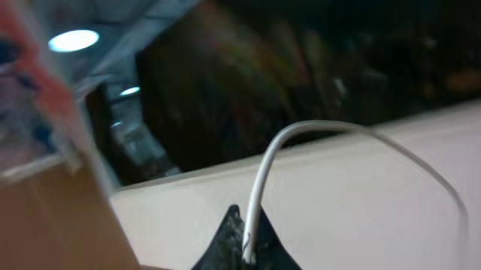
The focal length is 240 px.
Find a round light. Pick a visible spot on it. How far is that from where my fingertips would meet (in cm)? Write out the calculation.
Where the fingertips would meet: pixel (237, 223), depth ≈ 9.5 cm
Round light: pixel (73, 40), depth ≈ 105.1 cm
Forward = object depth - fingertip depth = 105.1 - 9.5 = 95.6 cm
Right of the fingertips ≈ -71.8 cm
Down from the fingertips ≈ -44.4 cm
Distance = sqrt(forward^2 + right^2 + down^2) = sqrt(95.6^2 + (-71.8)^2 + (-44.4)^2) = 127.5 cm
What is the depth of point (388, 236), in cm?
50.8
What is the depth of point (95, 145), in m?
1.091
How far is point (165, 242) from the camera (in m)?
0.962
